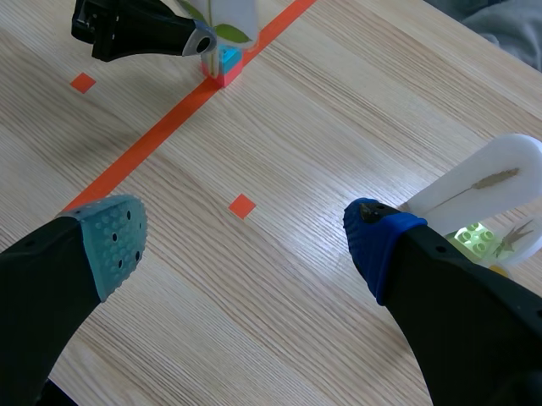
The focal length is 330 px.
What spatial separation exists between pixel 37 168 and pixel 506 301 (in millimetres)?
378

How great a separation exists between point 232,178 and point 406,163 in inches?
7.61

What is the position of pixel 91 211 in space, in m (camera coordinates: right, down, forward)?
(-0.055, 0.003, 0.098)

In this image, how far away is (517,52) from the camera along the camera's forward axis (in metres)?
0.47

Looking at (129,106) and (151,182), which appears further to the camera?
(129,106)

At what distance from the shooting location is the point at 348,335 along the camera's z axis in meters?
0.30

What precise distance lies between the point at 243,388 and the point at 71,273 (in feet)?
0.77

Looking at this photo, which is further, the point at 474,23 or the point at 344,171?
the point at 474,23

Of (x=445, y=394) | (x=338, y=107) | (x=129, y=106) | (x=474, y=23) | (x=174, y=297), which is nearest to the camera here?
(x=445, y=394)

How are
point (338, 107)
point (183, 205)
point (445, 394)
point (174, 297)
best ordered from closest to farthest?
point (445, 394) < point (174, 297) < point (183, 205) < point (338, 107)

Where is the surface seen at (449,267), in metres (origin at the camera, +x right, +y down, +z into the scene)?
(0.041, 0.016, 0.077)

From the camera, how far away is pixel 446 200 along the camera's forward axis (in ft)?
0.95

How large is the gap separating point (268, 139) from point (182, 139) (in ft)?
0.30

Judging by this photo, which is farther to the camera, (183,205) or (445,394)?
(183,205)

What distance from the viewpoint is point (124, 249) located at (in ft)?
0.37

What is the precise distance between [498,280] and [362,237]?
0.05m

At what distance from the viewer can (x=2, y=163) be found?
0.31 m

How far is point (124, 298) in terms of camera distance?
0.29 meters

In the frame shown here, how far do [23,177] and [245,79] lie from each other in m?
0.25

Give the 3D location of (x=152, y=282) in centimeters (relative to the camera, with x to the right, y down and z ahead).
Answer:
(-11.1, 7.3, 29.6)

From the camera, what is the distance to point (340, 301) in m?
0.31

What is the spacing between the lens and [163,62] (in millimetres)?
374

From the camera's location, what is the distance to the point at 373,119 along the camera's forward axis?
1.253 ft
